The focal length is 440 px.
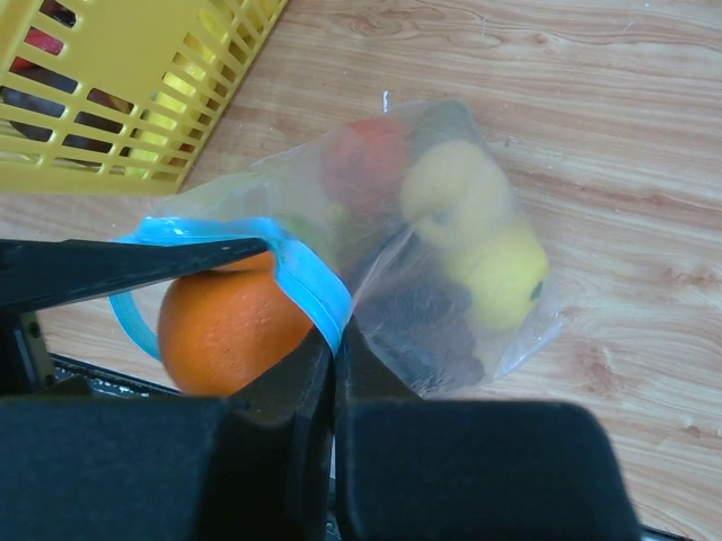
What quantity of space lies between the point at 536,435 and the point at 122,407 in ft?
0.102

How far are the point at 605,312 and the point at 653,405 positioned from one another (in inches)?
3.25

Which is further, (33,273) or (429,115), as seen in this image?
(429,115)

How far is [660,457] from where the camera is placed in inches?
13.70

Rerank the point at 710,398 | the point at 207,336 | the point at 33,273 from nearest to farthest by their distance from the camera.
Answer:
the point at 33,273 < the point at 207,336 < the point at 710,398

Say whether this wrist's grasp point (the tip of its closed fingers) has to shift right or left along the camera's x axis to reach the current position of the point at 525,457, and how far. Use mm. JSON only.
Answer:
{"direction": "right", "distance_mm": 18}

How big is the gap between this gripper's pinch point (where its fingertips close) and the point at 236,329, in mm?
35

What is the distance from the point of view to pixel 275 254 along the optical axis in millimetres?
145

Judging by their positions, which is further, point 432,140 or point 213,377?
point 432,140

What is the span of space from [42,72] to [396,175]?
0.782ft

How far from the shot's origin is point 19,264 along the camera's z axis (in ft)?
0.368

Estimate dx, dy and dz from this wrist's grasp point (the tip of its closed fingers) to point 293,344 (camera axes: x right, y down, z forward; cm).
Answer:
(-1.5, 0.7, 0.1)

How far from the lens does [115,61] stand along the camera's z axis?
24.9 centimetres

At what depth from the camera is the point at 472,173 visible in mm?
355

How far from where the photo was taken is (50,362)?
0.160 meters

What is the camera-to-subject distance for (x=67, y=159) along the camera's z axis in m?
0.273

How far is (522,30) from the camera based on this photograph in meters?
0.361

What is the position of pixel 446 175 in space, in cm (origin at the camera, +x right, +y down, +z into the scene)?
(7.2, -7.5, 35.5)

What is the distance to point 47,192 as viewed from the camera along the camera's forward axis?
0.857 feet

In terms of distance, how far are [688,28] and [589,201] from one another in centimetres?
15.2

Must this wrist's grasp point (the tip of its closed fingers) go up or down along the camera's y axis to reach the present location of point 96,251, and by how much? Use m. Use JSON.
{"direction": "up", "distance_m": 0.024}

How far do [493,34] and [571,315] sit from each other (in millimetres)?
242

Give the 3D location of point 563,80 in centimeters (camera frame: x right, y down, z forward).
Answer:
(16.9, -15.3, 35.6)

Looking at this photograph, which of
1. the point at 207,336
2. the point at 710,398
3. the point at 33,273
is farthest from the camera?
the point at 710,398

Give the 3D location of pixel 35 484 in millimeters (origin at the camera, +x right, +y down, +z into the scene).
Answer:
(-22, 15, 30)

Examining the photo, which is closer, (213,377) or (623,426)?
(213,377)

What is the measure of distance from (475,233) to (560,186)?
0.270 feet
